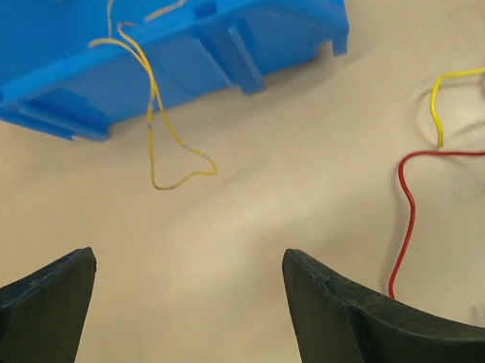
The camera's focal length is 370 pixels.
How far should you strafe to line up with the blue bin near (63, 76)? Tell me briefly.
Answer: Roughly 7.2 centimetres to the left.
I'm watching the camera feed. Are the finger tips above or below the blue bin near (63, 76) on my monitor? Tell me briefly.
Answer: In the frame, the finger tips are below the blue bin near (63, 76).
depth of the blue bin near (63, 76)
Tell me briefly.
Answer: 20.7 centimetres.
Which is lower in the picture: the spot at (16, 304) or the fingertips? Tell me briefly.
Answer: The spot at (16, 304) is lower in the picture.
